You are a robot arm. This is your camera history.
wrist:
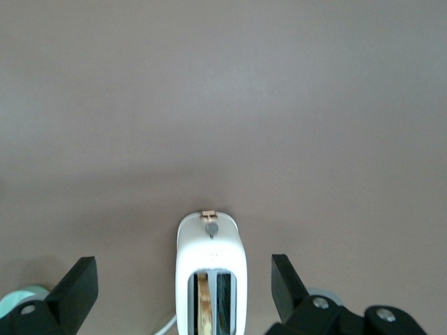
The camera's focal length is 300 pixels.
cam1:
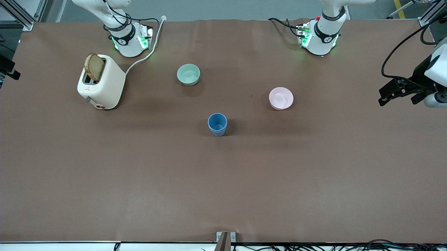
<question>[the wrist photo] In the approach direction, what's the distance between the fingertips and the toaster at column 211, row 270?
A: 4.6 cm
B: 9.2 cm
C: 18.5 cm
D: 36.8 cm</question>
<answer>D: 36.8 cm</answer>
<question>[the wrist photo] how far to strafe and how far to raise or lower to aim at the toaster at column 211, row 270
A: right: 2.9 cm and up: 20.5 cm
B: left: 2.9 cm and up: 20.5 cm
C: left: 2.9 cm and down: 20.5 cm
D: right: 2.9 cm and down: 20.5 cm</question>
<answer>D: right: 2.9 cm and down: 20.5 cm</answer>
